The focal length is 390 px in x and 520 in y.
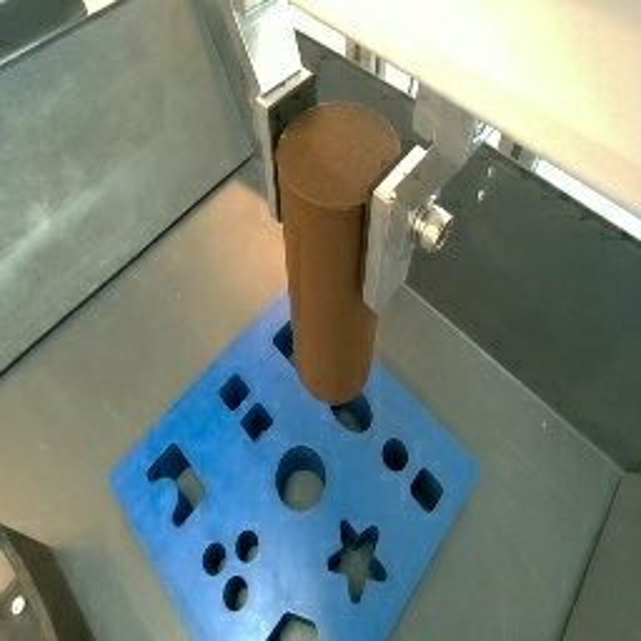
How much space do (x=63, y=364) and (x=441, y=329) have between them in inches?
17.15

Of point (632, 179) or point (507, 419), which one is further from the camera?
point (507, 419)

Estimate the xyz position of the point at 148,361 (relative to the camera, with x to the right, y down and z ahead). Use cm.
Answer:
(-18.7, 3.5, 44.2)

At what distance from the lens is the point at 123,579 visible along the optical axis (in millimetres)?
346

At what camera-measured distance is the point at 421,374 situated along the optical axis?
1.407 ft

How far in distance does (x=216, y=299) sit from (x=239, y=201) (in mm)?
129

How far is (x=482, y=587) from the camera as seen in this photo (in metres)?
0.339

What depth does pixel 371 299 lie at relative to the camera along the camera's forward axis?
0.429 feet

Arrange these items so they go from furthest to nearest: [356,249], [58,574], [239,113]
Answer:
[239,113] → [58,574] → [356,249]

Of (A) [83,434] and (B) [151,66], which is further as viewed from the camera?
(B) [151,66]

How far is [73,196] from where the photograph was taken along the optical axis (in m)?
0.459

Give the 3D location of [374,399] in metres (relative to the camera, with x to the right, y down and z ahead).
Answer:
(0.057, 0.055, 0.363)

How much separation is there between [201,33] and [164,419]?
1.271 ft

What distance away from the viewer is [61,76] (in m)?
0.432

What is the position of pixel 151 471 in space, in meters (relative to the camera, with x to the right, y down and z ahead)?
(-0.143, 0.100, 0.343)

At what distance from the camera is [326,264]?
128mm

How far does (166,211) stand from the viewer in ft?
1.718

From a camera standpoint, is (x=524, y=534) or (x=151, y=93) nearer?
(x=524, y=534)

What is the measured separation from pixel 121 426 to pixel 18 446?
10.5 cm

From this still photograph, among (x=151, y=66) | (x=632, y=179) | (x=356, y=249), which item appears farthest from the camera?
(x=151, y=66)

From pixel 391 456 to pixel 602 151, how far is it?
0.322 m

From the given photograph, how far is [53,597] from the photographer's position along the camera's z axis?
12.19 inches

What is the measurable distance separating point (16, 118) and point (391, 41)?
48.9 centimetres
